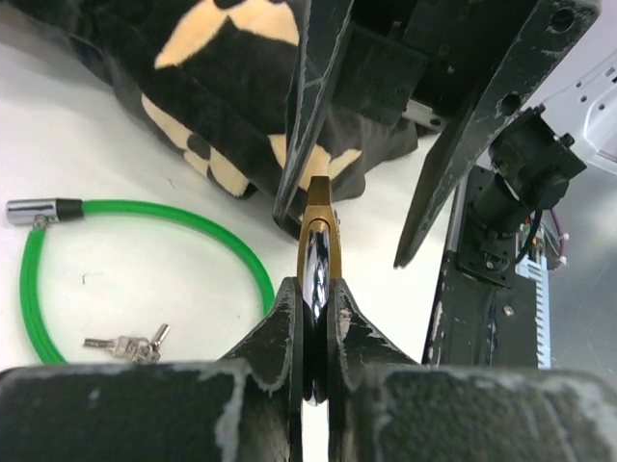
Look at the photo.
Operator: What's the z-distance of the surface at column 241, row 138 from the camera? Reply in plain English.
Robot: The depth is 36.4 centimeters.
Operator: In the actual world, the surface at column 493, row 109 is how far from the surface at column 165, row 108? Reply in plain English.
Robot: roughly 30.6 centimeters
Operator: Could you work out the distance between the surface at column 549, row 233 and the surface at column 241, row 138? Reply in plain English.
Robot: Straight line: 42.6 centimeters.
Operator: How distant is the surface at column 513, row 255 from the surface at column 73, row 202? Reply in plain English.
Robot: Best guess: 47.7 centimeters.
Operator: whats closer to the camera the surface at column 493, row 109 or the surface at column 165, row 108
Reply in plain English.
Robot: the surface at column 493, row 109
Operator: From the camera, how far is the surface at column 73, row 202? Reply in plain English.
Robot: It's 38.6 centimeters away.
Operator: Depth to the surface at column 385, row 140, please. Reply in plain English.
Robot: Close to 50.4 centimeters.
